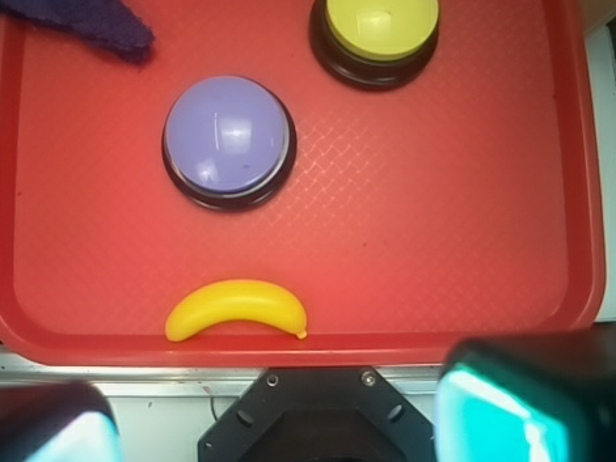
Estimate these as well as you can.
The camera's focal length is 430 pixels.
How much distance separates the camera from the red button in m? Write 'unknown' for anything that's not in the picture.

unknown

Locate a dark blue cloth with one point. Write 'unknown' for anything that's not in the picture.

<70, 1>

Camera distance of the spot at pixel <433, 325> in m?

0.284 m

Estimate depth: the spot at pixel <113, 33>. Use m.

0.265 m

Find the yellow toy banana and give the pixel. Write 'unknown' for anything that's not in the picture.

<233, 309>

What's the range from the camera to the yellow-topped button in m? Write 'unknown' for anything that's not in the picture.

0.267 m

